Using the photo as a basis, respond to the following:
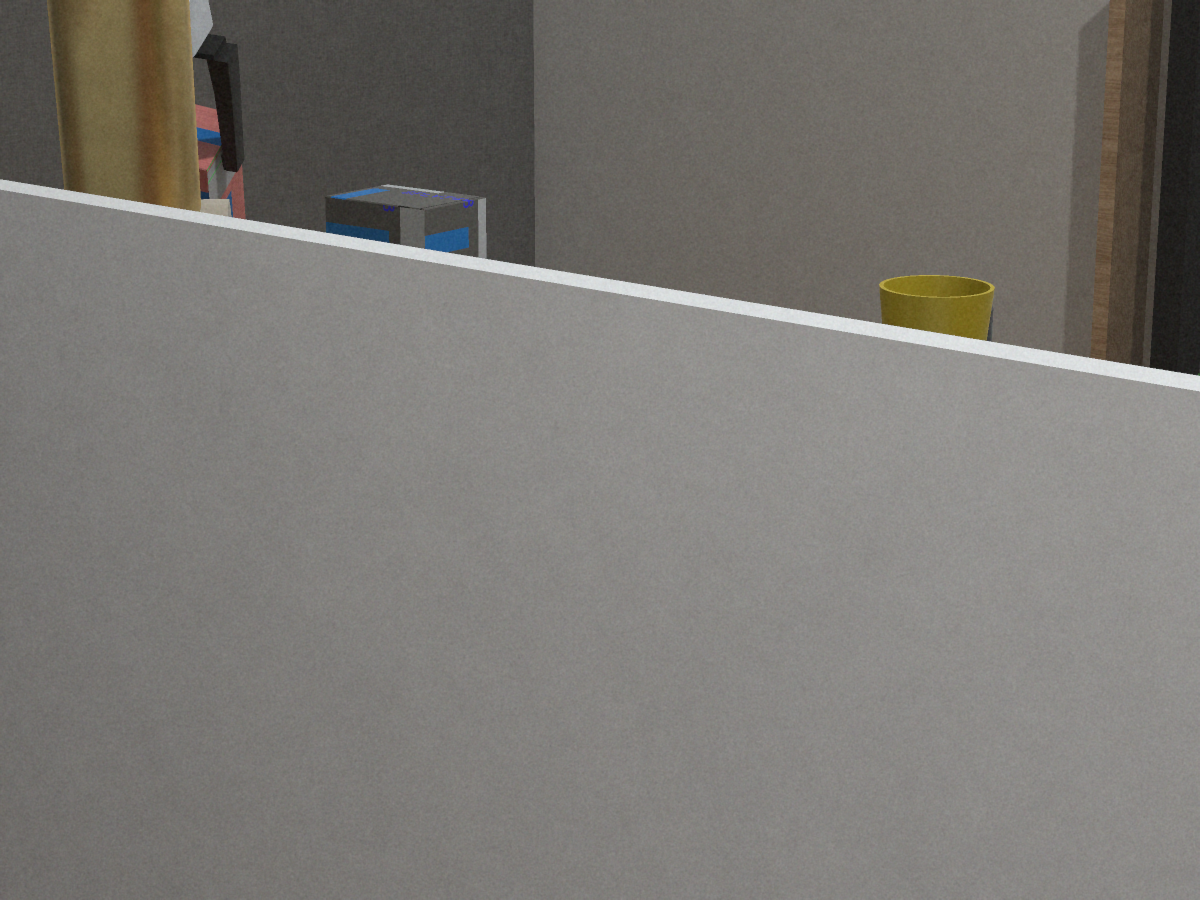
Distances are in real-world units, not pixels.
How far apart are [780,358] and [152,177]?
58.5cm

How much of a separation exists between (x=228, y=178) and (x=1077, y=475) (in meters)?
1.244

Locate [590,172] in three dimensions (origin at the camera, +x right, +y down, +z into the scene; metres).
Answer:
(-0.022, -0.633, 5.558)

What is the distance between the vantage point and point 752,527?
3.051ft

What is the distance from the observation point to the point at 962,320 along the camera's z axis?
5.550 feet

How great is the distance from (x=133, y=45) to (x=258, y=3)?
3796mm

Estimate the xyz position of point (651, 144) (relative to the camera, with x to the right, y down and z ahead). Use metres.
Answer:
(0.114, -0.678, 5.406)

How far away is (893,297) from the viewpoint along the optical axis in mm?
1701

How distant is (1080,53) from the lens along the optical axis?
4.576m

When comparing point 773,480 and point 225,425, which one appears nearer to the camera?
point 773,480

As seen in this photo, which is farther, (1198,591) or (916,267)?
(916,267)

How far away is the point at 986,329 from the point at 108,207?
0.761 m

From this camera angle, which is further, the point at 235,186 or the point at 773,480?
the point at 235,186

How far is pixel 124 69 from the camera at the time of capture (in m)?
1.340

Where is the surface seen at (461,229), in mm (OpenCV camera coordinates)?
(-95, -151, 1666)

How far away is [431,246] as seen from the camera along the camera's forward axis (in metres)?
1.644

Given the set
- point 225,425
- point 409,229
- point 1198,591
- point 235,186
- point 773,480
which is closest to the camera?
point 1198,591

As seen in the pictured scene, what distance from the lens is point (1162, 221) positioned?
4347 mm

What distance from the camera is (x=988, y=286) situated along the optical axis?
1.726 meters

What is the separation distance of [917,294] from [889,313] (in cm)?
5.8

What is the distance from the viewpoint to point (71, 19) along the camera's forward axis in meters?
1.329

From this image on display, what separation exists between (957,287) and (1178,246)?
8.881 ft

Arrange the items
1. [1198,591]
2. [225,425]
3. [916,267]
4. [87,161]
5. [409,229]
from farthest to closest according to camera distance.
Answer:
[916,267], [409,229], [87,161], [225,425], [1198,591]
